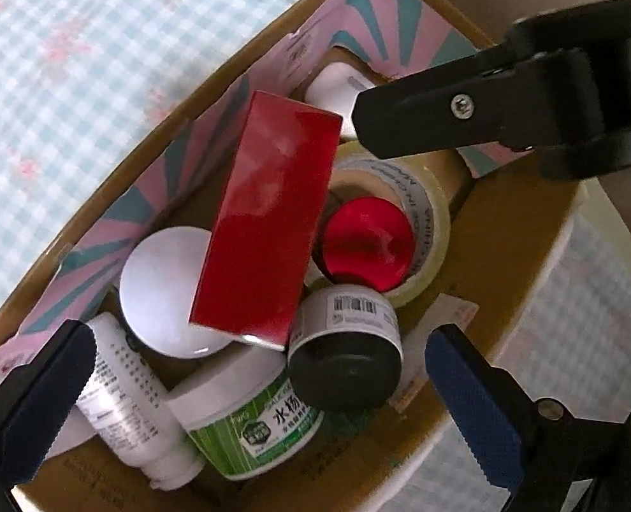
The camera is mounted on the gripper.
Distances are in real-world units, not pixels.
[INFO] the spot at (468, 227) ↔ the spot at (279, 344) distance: 14.3 cm
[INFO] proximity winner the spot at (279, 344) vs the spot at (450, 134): the spot at (450, 134)
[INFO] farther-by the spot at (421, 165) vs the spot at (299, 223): 5.6 cm
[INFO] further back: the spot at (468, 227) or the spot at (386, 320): the spot at (468, 227)
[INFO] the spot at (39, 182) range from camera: 20.1 cm
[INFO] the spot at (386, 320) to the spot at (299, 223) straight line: 6.4 cm
